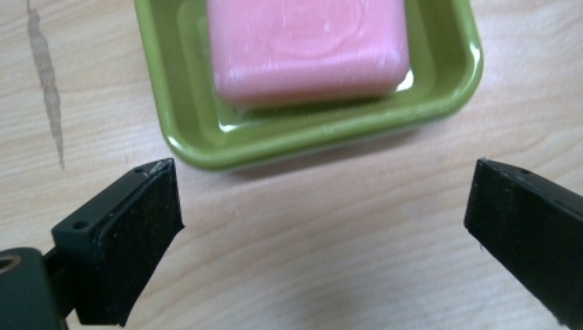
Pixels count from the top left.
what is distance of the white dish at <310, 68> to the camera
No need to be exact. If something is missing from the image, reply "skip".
skip
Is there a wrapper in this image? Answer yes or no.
no
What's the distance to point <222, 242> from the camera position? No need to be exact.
6 inches
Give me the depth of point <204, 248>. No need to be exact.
6 inches
